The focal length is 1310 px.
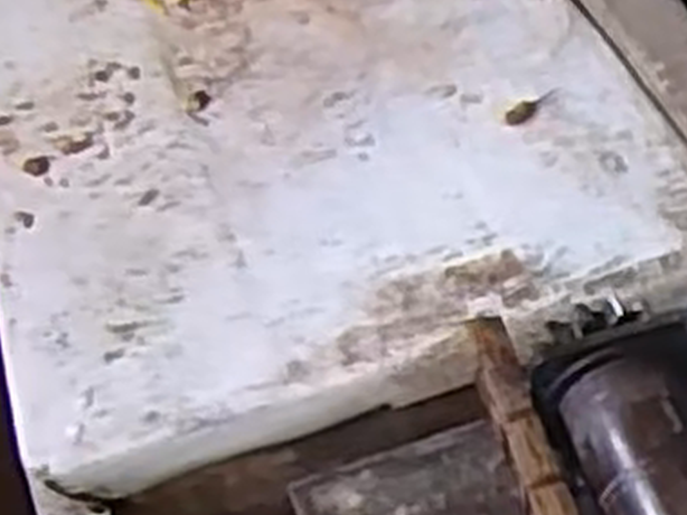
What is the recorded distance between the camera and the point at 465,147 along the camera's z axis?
104.7 cm

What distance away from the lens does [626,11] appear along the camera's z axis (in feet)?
3.741

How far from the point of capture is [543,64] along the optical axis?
110.9 cm

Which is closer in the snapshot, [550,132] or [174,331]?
[174,331]

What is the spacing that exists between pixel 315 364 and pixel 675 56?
1.386ft

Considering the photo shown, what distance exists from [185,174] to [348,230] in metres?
0.152

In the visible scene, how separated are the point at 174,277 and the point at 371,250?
0.149 meters

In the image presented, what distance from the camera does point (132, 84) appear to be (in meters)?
1.155

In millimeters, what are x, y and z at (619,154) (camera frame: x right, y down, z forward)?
(217, -81, 1020)

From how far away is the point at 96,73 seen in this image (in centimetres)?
116.9

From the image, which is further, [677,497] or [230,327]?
[230,327]

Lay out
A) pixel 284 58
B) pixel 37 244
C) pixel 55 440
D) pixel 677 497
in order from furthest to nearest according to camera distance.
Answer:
pixel 284 58
pixel 37 244
pixel 55 440
pixel 677 497

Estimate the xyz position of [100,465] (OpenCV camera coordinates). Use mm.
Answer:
(-161, 137, 889)

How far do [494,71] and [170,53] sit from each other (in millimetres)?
296

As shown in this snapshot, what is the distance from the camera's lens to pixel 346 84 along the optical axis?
43.94 inches

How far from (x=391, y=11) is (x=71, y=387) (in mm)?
474

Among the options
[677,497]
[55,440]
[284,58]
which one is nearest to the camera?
[677,497]

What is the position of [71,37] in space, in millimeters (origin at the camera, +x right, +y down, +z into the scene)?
(-254, -206, 1216)

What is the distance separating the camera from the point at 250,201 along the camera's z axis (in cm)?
103.0

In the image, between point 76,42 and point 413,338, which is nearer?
point 413,338

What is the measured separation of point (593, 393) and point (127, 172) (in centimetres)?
59.5

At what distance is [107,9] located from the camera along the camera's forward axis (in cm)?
123.0

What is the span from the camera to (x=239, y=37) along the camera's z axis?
3.871 ft
